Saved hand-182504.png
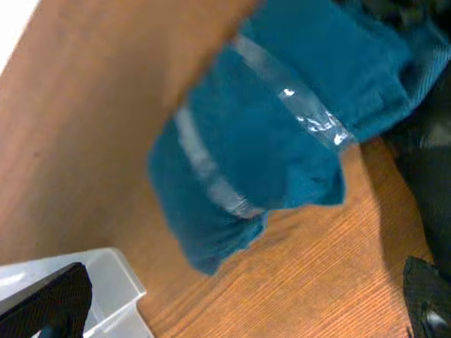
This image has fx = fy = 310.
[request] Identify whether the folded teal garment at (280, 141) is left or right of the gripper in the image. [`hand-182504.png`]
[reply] Right
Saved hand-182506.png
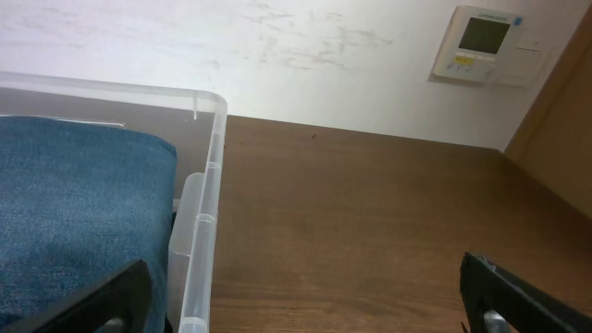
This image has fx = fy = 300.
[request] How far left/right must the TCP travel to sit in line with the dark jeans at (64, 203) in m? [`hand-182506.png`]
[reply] 0.15m left
